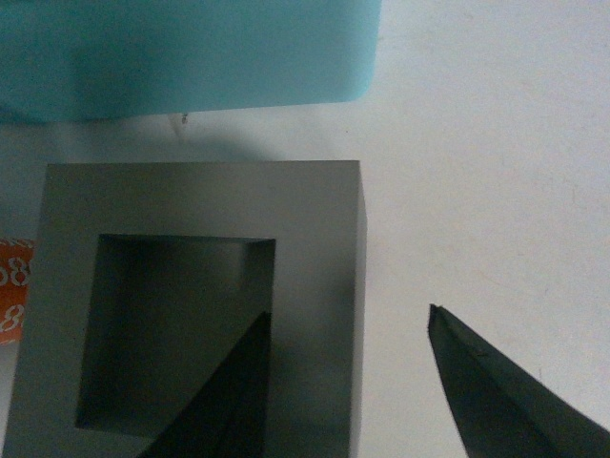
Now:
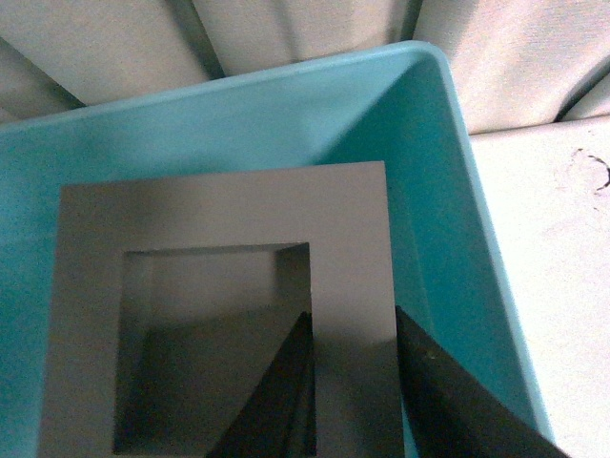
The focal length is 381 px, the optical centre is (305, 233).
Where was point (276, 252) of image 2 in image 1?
moved
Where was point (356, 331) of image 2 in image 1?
moved
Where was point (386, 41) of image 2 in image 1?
out of view
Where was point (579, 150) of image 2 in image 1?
out of view
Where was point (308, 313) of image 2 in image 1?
on the gripper
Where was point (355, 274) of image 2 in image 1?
moved
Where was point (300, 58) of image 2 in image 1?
out of view
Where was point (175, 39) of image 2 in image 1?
out of view
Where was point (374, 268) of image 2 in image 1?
moved
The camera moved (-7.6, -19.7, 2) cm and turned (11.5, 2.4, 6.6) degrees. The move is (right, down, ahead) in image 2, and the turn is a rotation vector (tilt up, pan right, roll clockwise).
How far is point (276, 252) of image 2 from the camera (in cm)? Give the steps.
In image 1: it moved, so can't triangulate
Depth by eye ≈ 10.2 cm
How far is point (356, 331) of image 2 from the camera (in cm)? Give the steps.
In image 1: it moved, so can't triangulate
Depth by eye ≈ 8.4 cm
